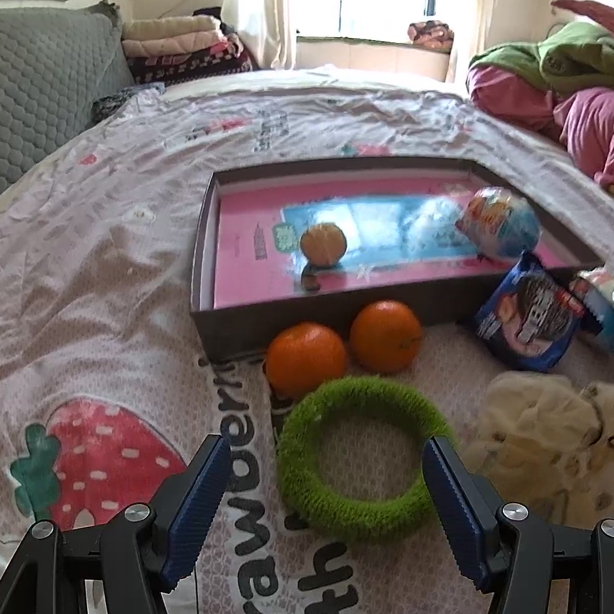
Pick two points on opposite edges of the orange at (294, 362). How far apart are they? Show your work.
Actual span ≈ 4.0 cm
Edge pixels: (267, 377), (340, 338)
Span in pixels = √((340 - 267)² + (377 - 338)²) = 83 px
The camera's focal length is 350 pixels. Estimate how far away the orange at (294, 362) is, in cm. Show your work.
Depth = focal length × actual span / span in pixels = 350 × 4.0 / 83 = 16.9 cm
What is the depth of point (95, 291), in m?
0.23
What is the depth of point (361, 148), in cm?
44.2
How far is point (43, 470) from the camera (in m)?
0.13
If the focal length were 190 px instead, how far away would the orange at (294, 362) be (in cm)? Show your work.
Depth = focal length × actual span / span in pixels = 190 × 4.0 / 83 = 9.2 cm
